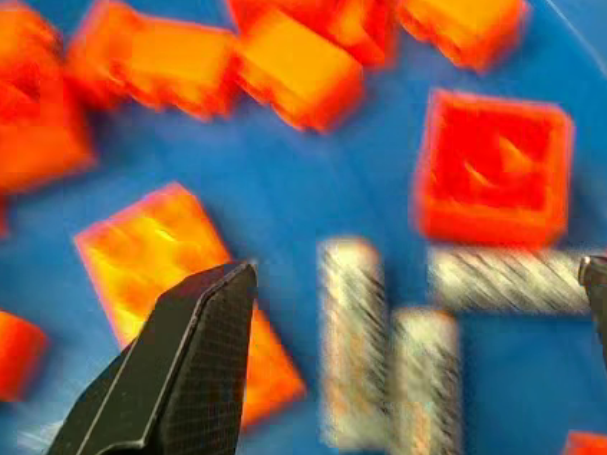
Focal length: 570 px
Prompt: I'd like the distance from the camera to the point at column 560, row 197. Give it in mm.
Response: Approximately 138 mm

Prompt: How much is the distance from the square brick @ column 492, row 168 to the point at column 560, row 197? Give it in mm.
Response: Approximately 19 mm

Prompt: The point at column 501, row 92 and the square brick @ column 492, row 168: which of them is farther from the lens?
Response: The point at column 501, row 92

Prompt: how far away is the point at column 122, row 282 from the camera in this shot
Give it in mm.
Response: Approximately 146 mm

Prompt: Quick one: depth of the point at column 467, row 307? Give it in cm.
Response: Approximately 13.7 cm

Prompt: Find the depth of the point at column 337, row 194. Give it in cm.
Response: Approximately 16.2 cm

